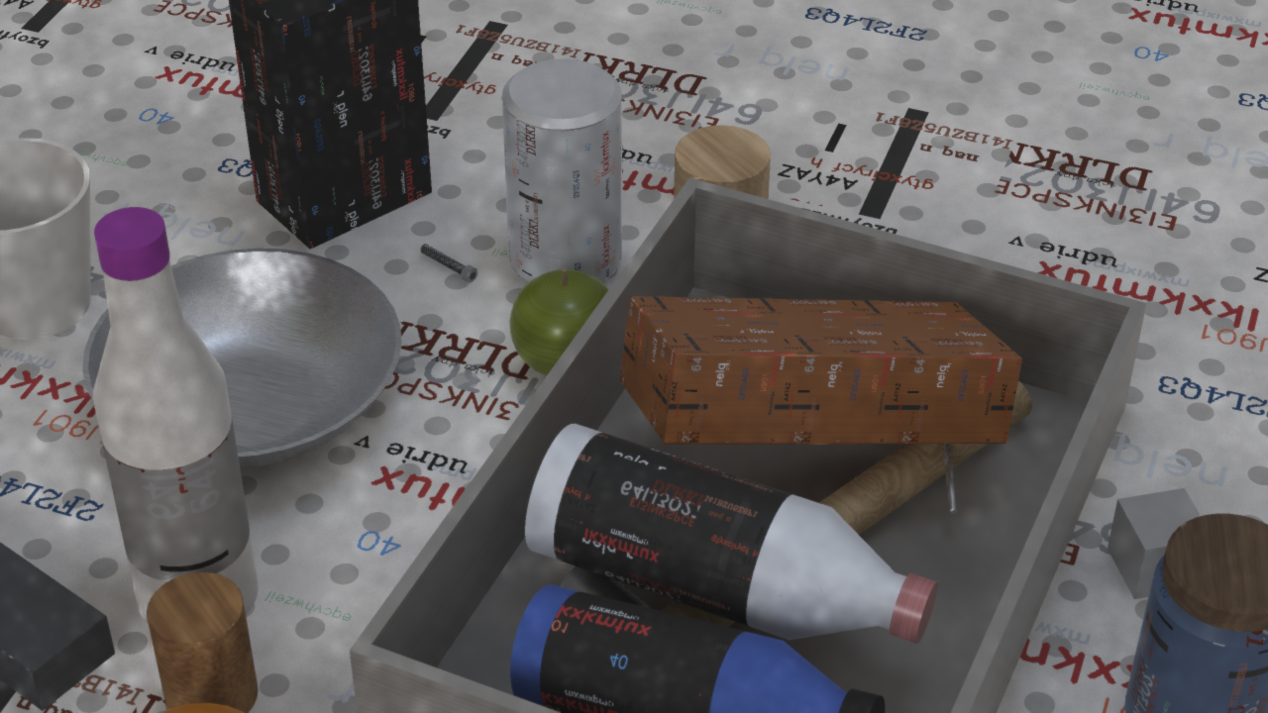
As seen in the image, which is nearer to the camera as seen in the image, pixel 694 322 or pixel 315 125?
pixel 694 322

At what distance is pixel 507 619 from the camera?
1091mm

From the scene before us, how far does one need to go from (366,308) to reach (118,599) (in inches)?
8.58

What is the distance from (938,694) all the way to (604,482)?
0.620 ft

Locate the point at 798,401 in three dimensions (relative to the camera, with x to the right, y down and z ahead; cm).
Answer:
(8.0, 2.2, 108.1)

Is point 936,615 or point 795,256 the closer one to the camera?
point 936,615

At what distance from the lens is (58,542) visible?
3.718 ft

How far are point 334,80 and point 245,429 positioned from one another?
208 millimetres

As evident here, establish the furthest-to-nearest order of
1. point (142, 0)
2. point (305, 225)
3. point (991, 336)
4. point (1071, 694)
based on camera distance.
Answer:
point (142, 0) → point (305, 225) → point (991, 336) → point (1071, 694)

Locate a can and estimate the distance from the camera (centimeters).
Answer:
(563,168), 121.9 centimeters

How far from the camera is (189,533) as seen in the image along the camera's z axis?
103.9 centimetres

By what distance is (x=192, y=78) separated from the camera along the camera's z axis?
4.732 ft

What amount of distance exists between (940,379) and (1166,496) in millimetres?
129

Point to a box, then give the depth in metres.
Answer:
(816, 371), 1.078 metres

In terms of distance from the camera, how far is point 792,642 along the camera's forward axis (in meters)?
1.08

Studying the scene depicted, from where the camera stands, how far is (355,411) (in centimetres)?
114.5

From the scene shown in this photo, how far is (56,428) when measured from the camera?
1196 mm

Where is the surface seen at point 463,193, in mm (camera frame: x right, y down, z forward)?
(-104, -99, 1352)

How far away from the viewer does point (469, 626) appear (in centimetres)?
108.8
